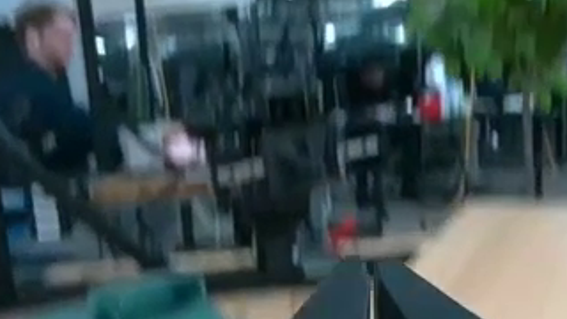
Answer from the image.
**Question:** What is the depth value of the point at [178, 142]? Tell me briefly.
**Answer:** It's 2.08 m away.

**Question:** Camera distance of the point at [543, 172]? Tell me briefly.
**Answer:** Looks like 4.86 m.

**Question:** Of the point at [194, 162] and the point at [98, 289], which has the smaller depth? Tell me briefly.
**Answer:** The point at [98, 289] is the nearer one.

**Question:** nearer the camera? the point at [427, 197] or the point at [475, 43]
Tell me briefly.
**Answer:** The point at [475, 43].

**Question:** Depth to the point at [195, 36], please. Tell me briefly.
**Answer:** I'd say 4.63 m.

